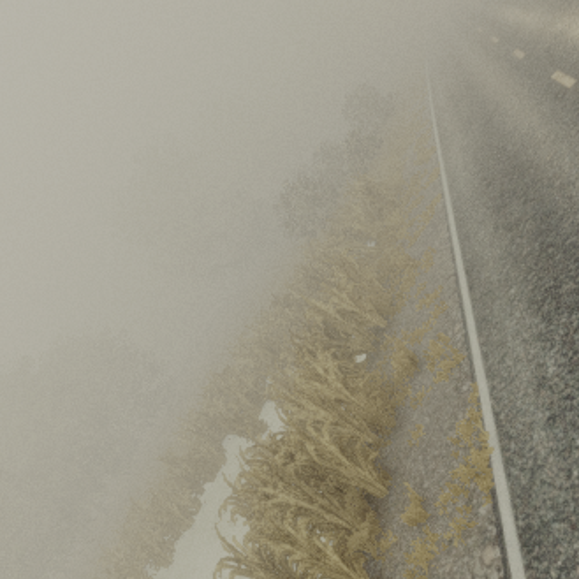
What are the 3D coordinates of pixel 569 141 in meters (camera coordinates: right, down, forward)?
(4.82, -2.61, 10.55)

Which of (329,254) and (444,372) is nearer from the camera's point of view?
(444,372)

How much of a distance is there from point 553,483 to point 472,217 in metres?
7.80

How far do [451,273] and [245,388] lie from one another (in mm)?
10932

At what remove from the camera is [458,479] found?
7578mm

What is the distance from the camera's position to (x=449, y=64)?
3061cm

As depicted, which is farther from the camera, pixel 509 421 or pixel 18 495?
pixel 18 495

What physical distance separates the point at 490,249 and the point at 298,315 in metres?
10.7

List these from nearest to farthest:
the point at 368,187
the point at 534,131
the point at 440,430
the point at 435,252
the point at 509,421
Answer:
the point at 509,421 → the point at 440,430 → the point at 534,131 → the point at 435,252 → the point at 368,187

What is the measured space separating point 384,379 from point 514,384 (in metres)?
3.59

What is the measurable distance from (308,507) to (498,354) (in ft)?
12.1

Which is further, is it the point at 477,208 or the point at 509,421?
the point at 477,208

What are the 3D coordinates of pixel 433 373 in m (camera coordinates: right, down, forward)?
(2.41, 1.44, 10.08)

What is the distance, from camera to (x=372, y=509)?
354 inches

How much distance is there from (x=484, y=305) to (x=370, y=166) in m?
24.2

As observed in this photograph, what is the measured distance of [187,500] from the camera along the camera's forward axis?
19.6m

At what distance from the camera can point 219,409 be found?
2227cm

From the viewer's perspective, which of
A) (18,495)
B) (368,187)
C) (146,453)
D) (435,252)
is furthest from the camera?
(146,453)
